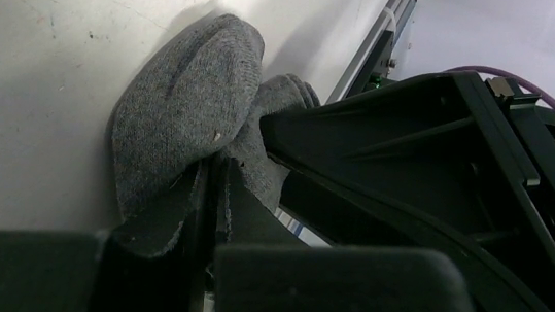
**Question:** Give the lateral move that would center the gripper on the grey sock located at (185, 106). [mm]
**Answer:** About 8 mm left, I think.

